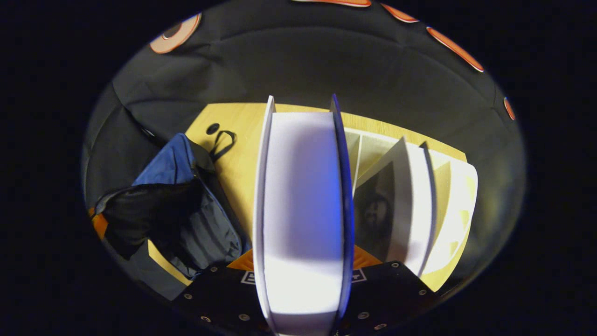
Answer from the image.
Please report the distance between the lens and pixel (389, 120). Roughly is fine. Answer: Roughly 0.37 meters.
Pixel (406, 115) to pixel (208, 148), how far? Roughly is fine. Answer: Roughly 0.60 meters.
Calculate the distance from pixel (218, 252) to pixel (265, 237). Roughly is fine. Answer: Roughly 0.31 meters.
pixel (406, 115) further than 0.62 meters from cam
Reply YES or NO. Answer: NO.
